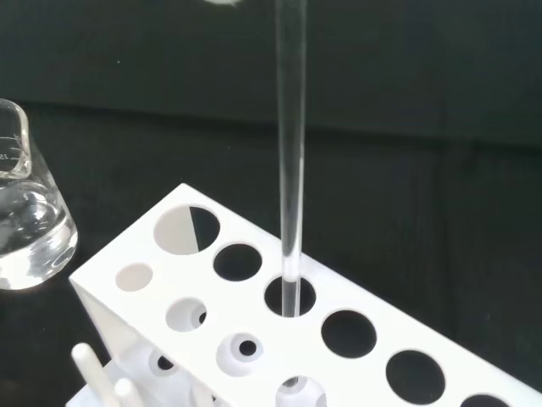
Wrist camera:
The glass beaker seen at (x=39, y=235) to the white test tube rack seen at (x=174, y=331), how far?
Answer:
~0.143 meters
